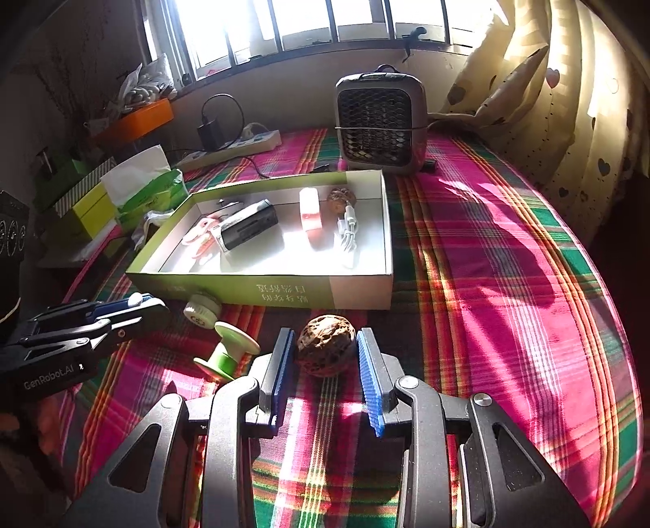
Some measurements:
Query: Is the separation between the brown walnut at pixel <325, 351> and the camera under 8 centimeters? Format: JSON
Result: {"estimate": false}
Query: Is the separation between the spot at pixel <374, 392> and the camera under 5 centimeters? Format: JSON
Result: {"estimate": false}
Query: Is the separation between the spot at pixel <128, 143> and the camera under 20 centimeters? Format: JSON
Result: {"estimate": false}
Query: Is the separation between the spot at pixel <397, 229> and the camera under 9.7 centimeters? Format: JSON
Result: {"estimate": false}
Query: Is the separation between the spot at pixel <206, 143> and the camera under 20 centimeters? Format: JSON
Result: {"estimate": false}
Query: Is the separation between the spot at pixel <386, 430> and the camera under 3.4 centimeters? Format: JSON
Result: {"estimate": false}
